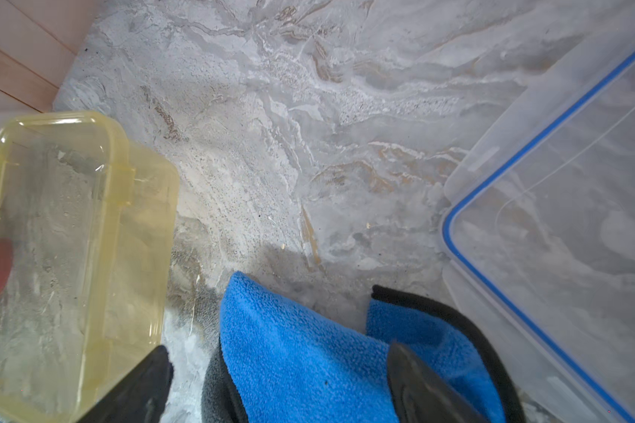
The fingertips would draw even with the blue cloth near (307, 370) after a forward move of 3.1 centimeters.
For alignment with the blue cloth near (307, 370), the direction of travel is right.
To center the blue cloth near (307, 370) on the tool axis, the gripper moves 1.4 centimeters right and 5.3 centimeters down.
